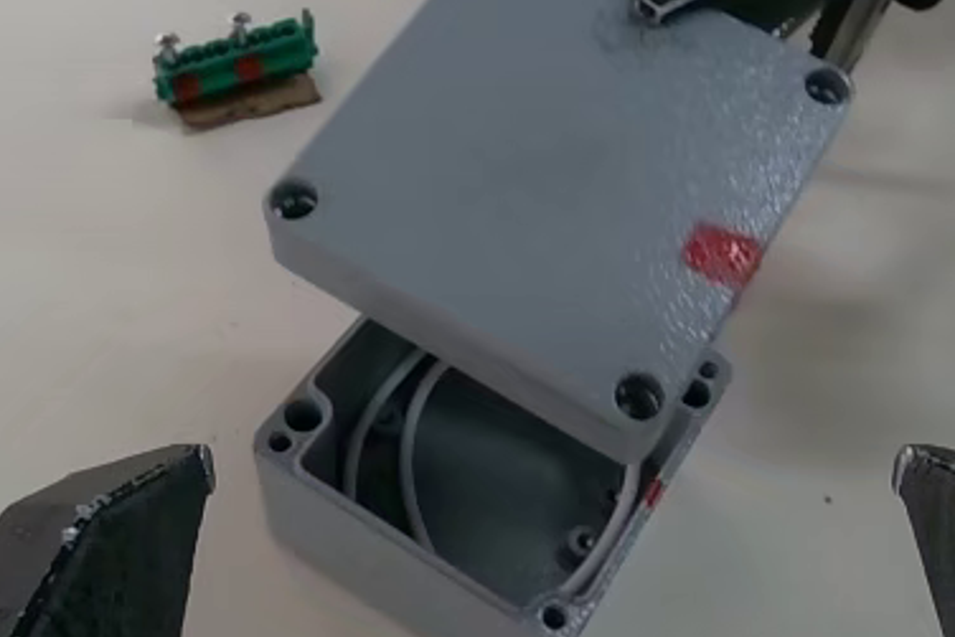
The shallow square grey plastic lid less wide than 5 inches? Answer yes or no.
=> Yes.
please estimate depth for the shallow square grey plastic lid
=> Roughly 6.2 inches.
